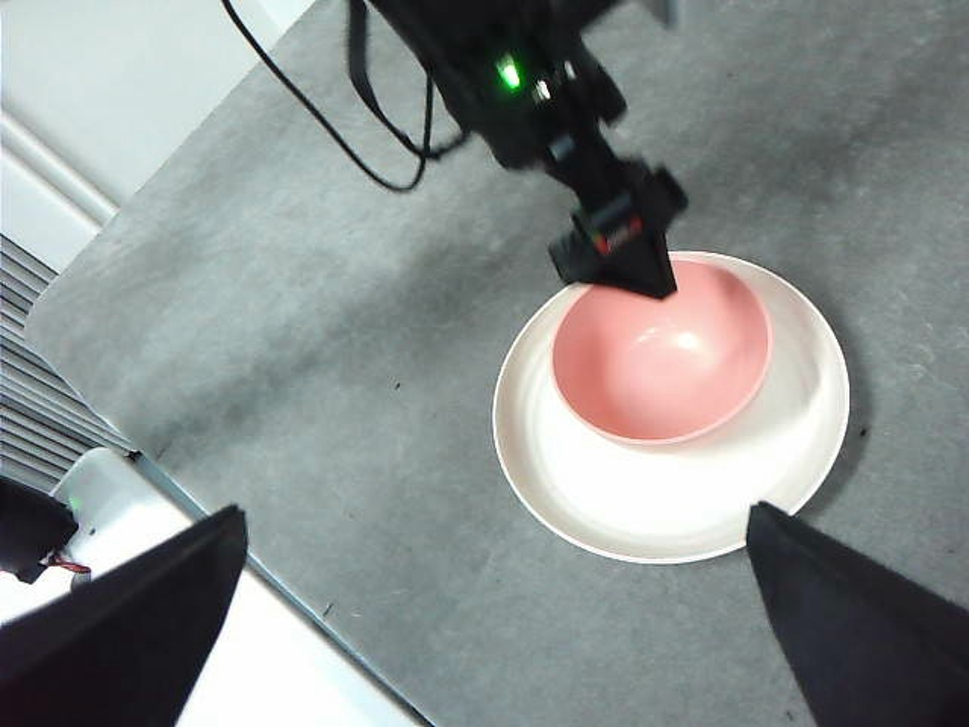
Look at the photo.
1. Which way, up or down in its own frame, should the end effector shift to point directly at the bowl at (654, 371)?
down
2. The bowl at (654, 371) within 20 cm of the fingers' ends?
no
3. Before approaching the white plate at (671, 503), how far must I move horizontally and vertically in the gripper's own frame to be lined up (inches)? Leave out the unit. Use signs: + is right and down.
(+3.8, +5.6)
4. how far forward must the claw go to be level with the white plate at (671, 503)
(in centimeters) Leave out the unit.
22.4
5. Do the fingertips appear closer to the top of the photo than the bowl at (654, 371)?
no
